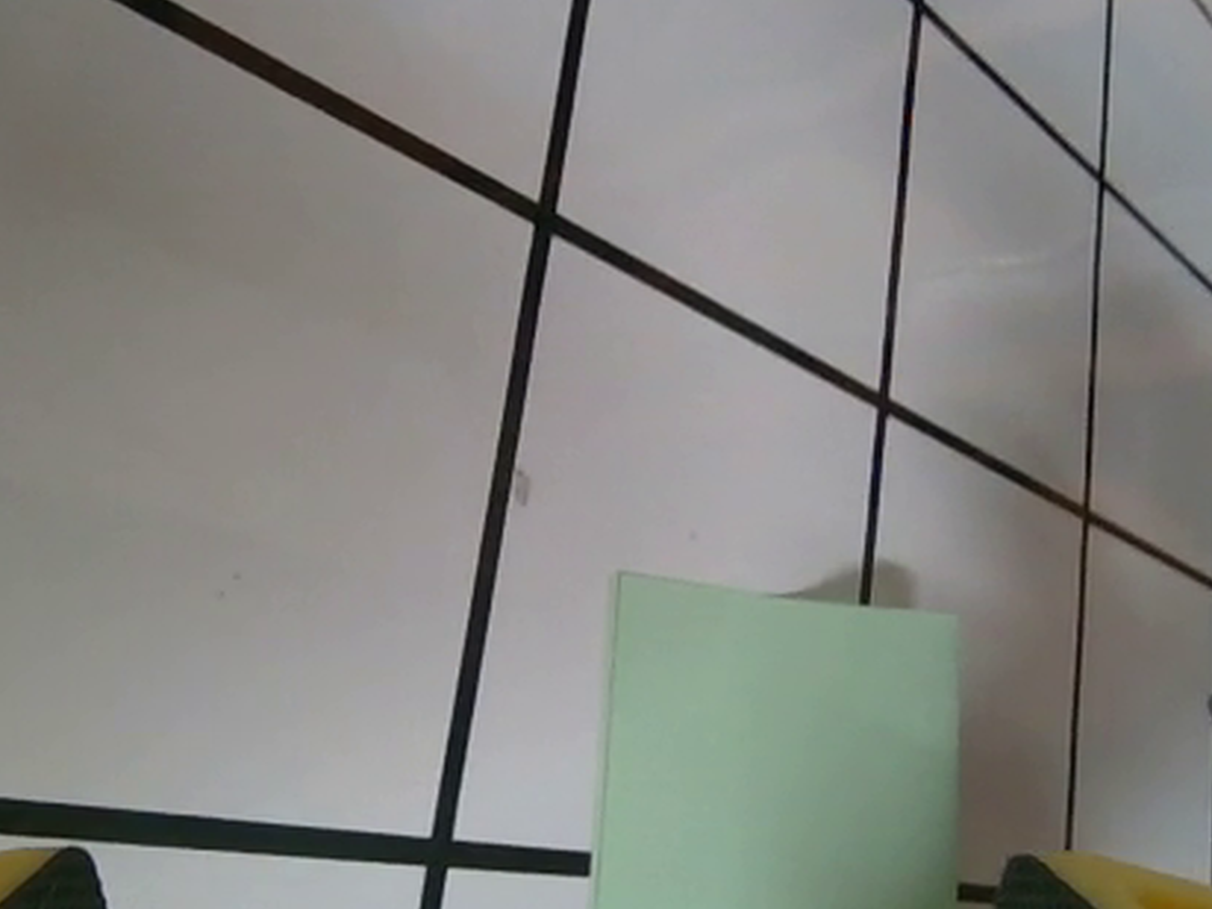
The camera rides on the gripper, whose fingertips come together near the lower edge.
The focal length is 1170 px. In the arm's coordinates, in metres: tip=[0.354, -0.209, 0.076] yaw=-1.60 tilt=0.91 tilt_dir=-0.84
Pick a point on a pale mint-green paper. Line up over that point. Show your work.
Pale mint-green paper: pixel (778, 825)
Spot straight below the gripper: (176, 806)
Gap right in the picture ≈ 0.119 m
Gap up in the picture ≈ -0.016 m
Picture right, in the arm's axes = (cos(yaw), sin(yaw)) = (cos(-1.60), sin(-1.60)) = (-0.029, -1.000)
Picture up, in the arm's axes = (-sin(yaw), cos(yaw)) = (1.000, -0.029)
Move = gap right * picture right + gap up * picture up = 0.119 * (-0.029, -1.000) + (-0.016) * (1.000, -0.029) = (-0.019, -0.119) m
Target = tip + move = (0.354, -0.209) + (-0.019, -0.119) = (0.335, -0.328) m
Distance to move = sqrt((-0.019)^2 + (-0.119)^2) = 0.121 m
Lined up already (within 0.02 m)? 0.121 >= 0.02, so no
